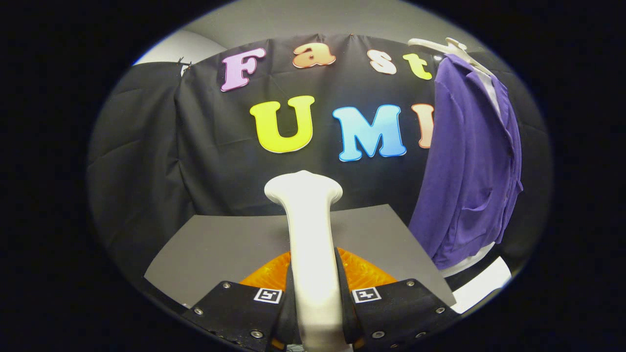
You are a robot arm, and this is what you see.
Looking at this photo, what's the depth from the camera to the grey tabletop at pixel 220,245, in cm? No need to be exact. Looks like 24 cm.
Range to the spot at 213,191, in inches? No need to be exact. Approximately 28 in.
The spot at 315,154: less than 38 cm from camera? No
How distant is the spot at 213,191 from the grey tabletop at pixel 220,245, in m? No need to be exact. roughly 0.61 m
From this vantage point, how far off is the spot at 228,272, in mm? 183 mm from the camera.
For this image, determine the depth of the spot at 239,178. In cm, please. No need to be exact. Somewhere near 73 cm.
